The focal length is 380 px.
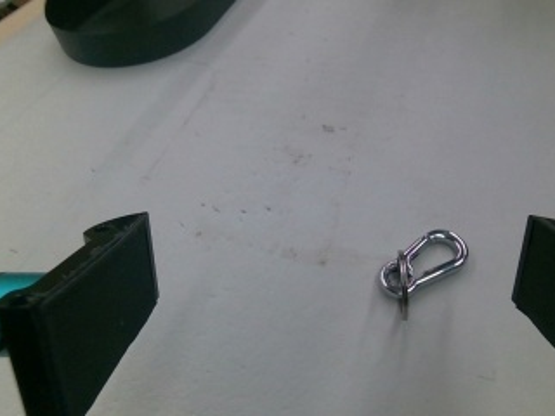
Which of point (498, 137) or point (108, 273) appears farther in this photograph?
point (498, 137)

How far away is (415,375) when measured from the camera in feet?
0.51

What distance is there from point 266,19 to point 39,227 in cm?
25.4

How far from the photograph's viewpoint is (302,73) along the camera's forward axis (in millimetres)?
289

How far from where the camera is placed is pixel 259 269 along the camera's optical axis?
193 millimetres

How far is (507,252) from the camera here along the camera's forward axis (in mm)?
181

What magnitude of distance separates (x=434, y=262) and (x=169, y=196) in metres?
0.15

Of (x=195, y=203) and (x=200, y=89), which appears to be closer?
(x=195, y=203)

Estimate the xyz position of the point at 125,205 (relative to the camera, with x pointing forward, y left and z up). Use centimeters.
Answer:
(23.0, 9.1, 0.2)

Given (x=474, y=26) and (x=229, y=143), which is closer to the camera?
(x=229, y=143)

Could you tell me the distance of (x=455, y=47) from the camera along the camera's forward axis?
0.29 meters

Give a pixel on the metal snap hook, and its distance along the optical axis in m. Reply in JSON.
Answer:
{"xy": [422, 266], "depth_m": 0.183}

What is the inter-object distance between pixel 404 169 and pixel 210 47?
8.08 inches

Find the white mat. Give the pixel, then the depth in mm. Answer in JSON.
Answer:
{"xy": [276, 130], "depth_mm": 254}

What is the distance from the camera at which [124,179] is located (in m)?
0.24

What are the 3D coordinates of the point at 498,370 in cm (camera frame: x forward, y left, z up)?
(15.1, -9.2, -6.8)

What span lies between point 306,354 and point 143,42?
0.898ft

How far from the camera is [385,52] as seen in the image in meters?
0.29

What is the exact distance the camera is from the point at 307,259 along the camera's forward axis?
19.3 cm
